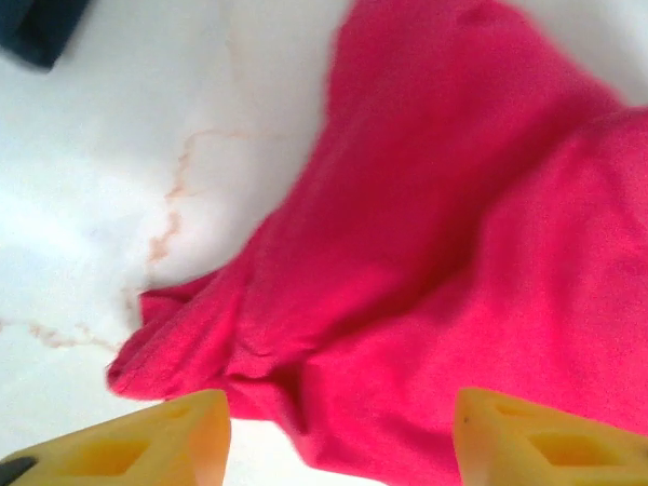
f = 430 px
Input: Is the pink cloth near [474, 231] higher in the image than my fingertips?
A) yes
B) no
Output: A)
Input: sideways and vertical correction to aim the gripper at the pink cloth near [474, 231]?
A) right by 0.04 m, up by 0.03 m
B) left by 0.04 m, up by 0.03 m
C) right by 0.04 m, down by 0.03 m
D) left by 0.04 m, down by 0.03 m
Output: A)
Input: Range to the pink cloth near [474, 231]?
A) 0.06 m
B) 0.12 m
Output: B)
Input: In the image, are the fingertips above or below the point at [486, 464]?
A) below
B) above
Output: B)
